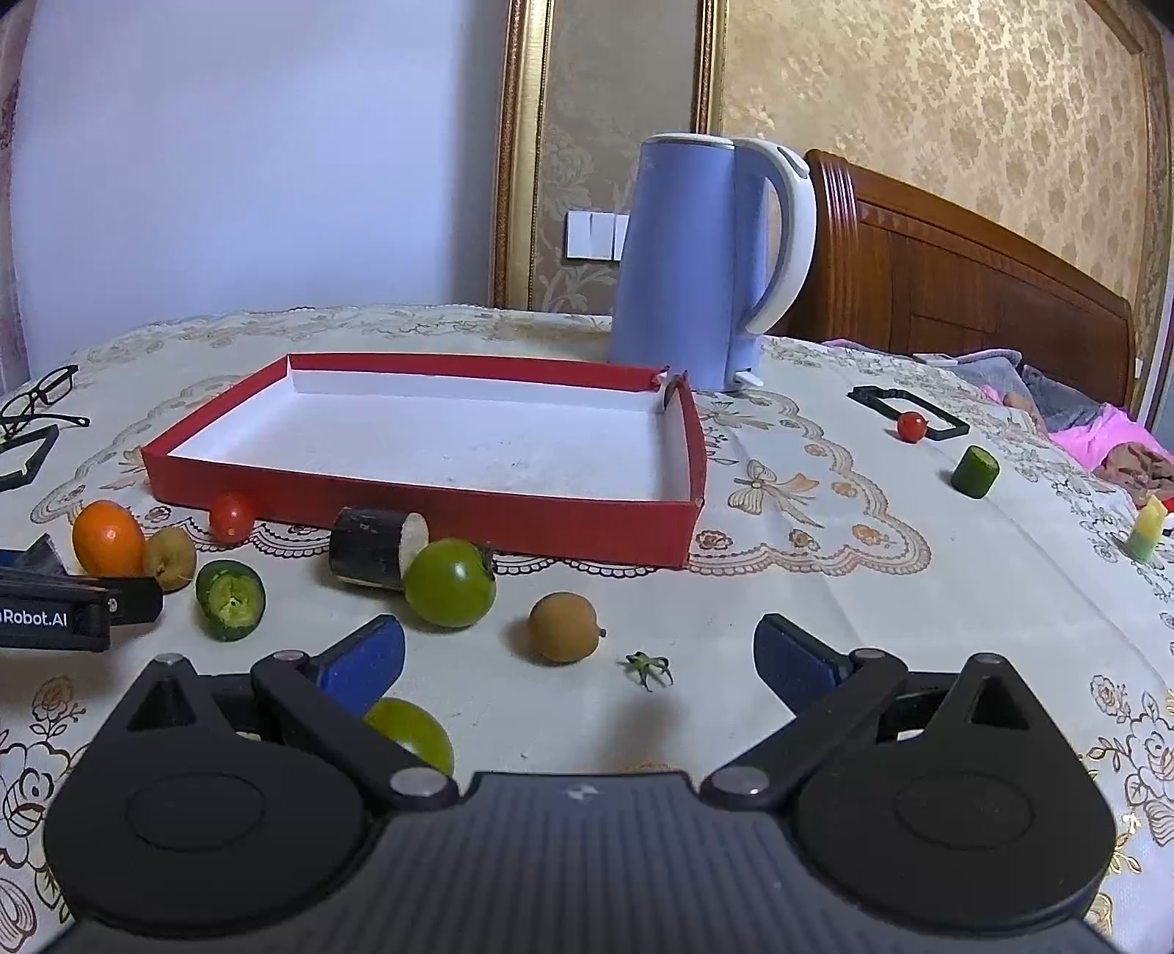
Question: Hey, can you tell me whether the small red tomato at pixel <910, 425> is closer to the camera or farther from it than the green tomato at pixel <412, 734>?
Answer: farther

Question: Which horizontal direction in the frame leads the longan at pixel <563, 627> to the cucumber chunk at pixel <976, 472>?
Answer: right

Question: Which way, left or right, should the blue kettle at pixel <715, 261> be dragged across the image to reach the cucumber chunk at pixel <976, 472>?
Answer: right

